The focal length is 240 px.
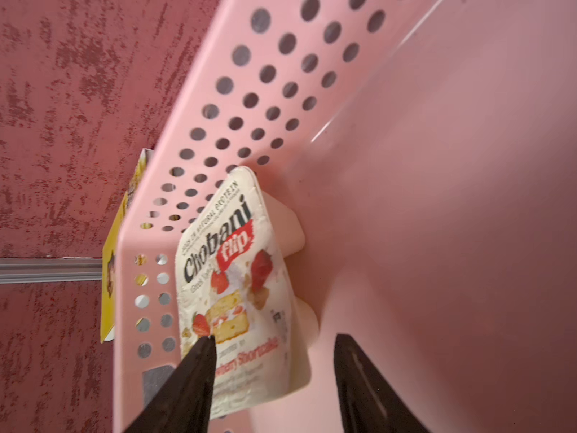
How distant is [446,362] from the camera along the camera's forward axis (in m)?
0.100

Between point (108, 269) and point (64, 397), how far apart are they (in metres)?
0.224

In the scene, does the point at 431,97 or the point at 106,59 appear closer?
the point at 431,97

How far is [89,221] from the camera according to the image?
42.4 cm

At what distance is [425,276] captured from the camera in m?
0.108

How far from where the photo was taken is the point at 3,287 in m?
0.419

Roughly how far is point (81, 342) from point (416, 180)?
637 mm

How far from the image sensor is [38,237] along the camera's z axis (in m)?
0.410

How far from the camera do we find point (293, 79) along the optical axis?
121 millimetres

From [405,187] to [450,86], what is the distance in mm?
43

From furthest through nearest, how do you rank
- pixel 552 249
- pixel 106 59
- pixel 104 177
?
pixel 104 177 → pixel 106 59 → pixel 552 249

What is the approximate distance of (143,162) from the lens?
1.070ft

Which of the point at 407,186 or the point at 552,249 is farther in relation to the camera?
the point at 407,186

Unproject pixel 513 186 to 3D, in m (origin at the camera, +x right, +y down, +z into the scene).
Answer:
(0.080, -0.010, 0.092)

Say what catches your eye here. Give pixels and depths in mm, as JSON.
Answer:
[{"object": "Strawberry Shortcake cup", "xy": [229, 285], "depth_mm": 132}, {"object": "pink basket", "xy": [267, 94], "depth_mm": 123}]

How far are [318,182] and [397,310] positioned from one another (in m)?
0.076

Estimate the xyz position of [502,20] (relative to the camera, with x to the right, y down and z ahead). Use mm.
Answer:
(82, -70, 98)

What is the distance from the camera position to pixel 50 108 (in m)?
0.259
